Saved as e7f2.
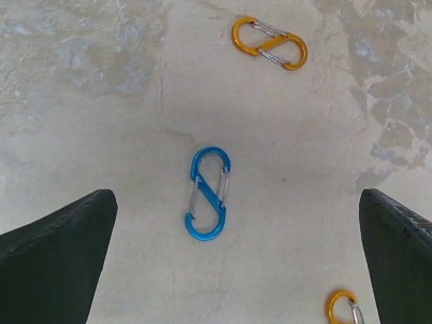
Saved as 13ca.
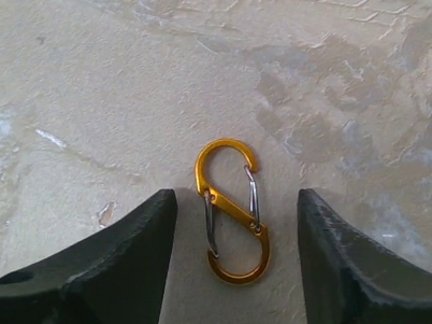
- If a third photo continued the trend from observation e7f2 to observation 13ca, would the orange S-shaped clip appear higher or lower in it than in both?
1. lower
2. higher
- 1. lower
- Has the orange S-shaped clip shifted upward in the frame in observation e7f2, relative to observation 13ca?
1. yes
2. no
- 1. yes
